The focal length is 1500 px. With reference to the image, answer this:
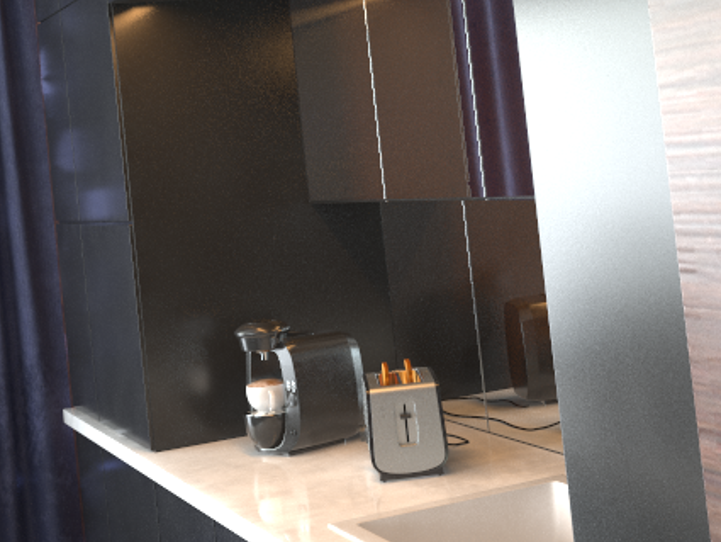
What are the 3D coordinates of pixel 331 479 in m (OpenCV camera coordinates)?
(-0.06, 0.43, 3.25)

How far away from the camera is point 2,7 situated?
4.52m

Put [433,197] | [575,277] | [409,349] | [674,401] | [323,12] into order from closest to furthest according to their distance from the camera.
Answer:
[674,401] → [575,277] → [433,197] → [323,12] → [409,349]

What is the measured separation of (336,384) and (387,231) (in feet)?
1.76

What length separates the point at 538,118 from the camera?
1777 mm

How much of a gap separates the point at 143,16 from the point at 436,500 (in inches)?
57.7

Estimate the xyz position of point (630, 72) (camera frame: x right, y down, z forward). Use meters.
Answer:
(0.29, -0.21, 1.58)

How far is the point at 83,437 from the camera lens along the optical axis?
4508 mm

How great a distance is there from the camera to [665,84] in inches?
50.6

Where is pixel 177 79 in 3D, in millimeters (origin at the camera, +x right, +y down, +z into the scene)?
(-462, -481, 3744)

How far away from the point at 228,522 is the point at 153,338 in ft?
2.53

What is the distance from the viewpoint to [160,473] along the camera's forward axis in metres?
3.57

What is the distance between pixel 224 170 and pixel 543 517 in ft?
4.24

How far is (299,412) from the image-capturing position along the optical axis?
3506 millimetres

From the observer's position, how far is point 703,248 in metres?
1.27

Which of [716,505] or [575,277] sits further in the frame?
[575,277]

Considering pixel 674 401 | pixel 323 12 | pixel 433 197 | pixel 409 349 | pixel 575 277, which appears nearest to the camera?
pixel 674 401

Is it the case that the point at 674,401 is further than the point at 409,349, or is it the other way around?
the point at 409,349

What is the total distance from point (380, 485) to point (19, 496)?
1.87 metres

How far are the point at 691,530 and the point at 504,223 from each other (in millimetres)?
1766

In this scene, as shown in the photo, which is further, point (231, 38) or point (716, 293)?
point (231, 38)

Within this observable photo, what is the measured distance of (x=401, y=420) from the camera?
10.4ft

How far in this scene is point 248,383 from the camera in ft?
12.0
